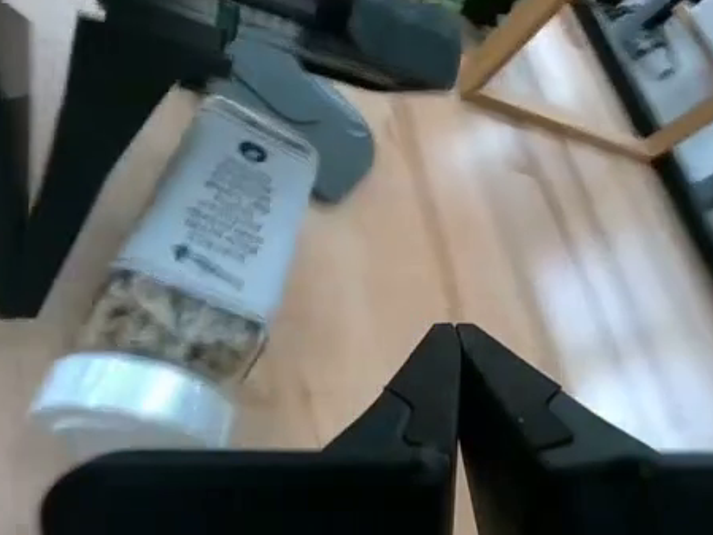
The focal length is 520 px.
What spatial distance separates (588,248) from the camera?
1.126 feet

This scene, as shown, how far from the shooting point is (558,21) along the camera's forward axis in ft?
1.685

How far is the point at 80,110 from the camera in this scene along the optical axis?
112mm

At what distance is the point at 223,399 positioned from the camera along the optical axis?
128mm

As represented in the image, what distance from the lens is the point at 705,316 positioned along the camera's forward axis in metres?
0.404

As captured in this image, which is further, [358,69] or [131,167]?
[131,167]

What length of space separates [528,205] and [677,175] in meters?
0.242

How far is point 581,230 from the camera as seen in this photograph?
13.72 inches

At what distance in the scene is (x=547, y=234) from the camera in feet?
1.052

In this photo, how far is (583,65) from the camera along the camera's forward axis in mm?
501

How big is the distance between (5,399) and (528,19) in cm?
29.8

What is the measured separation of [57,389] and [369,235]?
0.145 metres

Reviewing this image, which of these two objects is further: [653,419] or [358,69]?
[653,419]

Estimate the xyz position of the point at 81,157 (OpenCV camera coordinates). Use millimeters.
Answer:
(-58, -23, 116)

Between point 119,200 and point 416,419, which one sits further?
point 119,200

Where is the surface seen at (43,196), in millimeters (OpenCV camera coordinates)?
(-66, -15, 117)

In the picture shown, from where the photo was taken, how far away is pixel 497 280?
273 millimetres

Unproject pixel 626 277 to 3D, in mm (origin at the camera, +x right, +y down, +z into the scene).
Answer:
(195, 7, 357)

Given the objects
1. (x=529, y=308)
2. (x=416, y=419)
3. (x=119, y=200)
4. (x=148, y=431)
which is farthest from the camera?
(x=529, y=308)

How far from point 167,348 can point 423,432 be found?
0.079 m

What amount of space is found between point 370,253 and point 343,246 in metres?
0.014

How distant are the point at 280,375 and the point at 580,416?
0.438 feet

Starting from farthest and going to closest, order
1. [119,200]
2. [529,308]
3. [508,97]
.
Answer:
[508,97] > [529,308] > [119,200]
